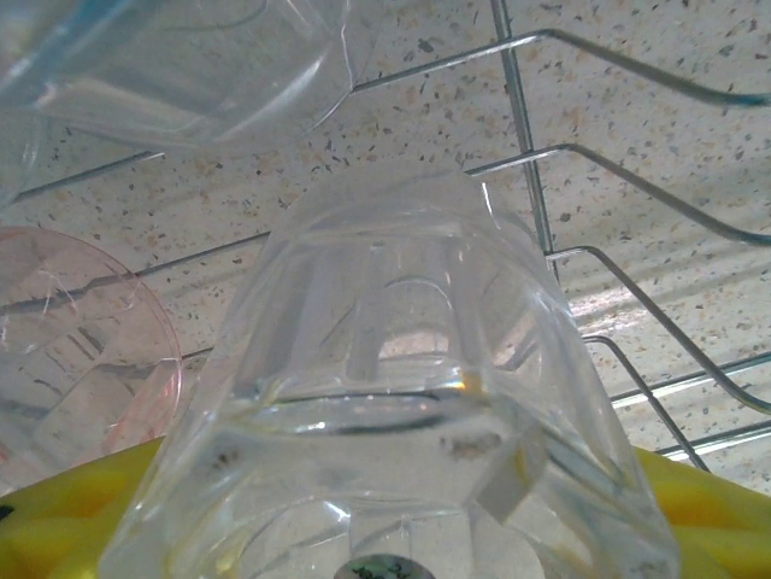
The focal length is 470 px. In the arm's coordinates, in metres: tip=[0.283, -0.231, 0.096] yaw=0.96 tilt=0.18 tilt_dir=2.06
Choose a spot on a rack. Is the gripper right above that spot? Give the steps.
Rack: pixel (504, 47)
Spot straight below the gripper: (374, 313)
Offset right in the image: about 0.042 m
Offset up in the image: about 0.088 m
Image right, in the arm's axes = (cos(yaw), sin(yaw)) = (cos(0.96), sin(0.96)) = (0.574, 0.819)
Image up, in the arm's axes = (-sin(yaw), cos(yaw)) = (-0.819, 0.574)
Move = offset right * image right + offset up * image up = 0.042 * (0.574, 0.819) + 0.088 * (-0.819, 0.574) = (-0.048, 0.085) m
Target = tip + move = (0.283, -0.231) + (-0.048, 0.085) = (0.235, -0.146) m
Length of the move = sqrt((-0.048)^2 + 0.085^2) = 0.098 m
Lined up (within 0.02 m)? 0.098 >= 0.02, so no
